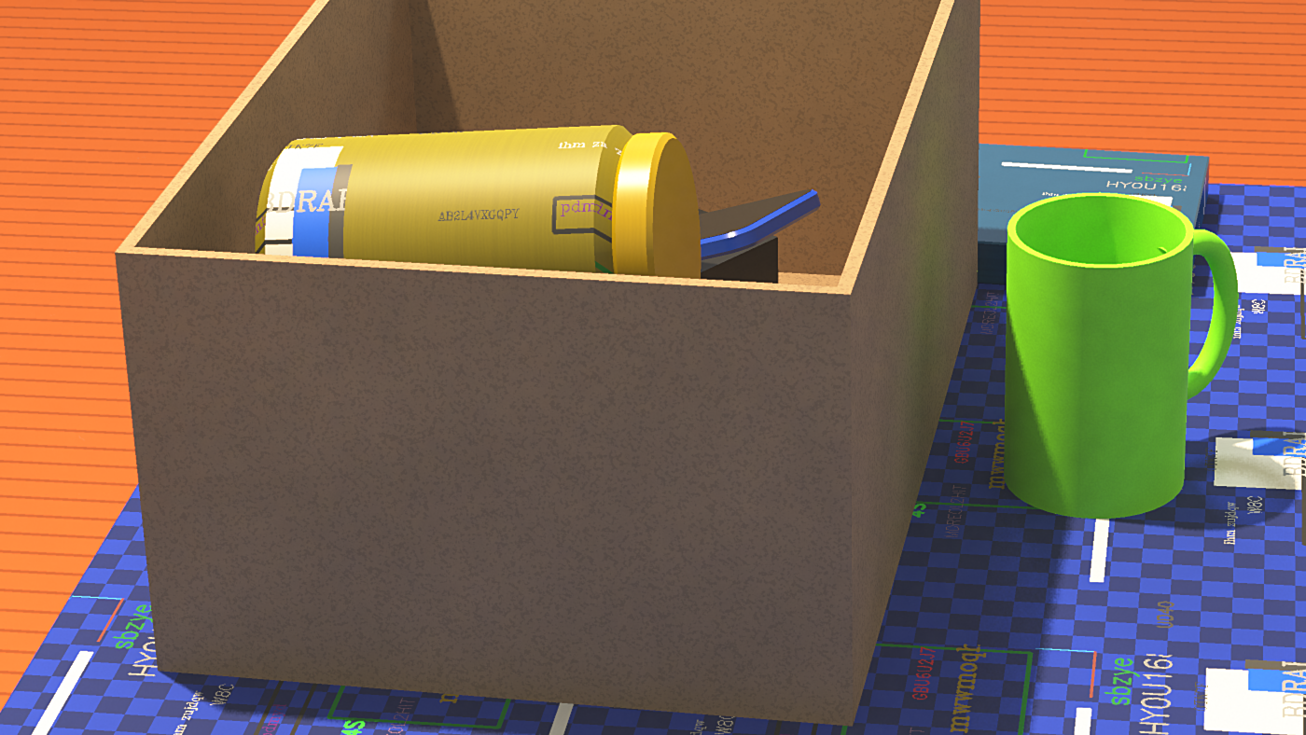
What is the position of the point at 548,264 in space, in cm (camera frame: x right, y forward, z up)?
(-3.7, 128.0, 3.6)

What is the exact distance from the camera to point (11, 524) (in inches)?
115.11

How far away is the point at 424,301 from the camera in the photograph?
125.8cm

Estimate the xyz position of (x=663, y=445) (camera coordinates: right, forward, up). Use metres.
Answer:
(0.004, 1.264, -0.027)

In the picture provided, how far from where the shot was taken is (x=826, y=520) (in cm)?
126.4

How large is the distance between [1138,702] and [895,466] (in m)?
0.135

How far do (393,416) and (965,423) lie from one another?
1.046 feet

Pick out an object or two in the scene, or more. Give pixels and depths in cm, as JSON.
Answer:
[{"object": "mug", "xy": [1105, 351], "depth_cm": 140.0}]

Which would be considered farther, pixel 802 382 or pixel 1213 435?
pixel 1213 435

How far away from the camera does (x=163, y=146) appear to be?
3633 millimetres

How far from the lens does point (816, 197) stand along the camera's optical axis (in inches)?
57.94

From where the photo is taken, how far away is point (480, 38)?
5.322 ft

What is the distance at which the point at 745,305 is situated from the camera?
1234mm

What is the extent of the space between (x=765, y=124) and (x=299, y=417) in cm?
39.0

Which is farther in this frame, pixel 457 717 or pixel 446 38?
pixel 446 38

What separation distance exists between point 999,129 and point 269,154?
7.363ft

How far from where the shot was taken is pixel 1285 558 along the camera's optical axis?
1400mm

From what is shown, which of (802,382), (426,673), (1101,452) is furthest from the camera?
(1101,452)
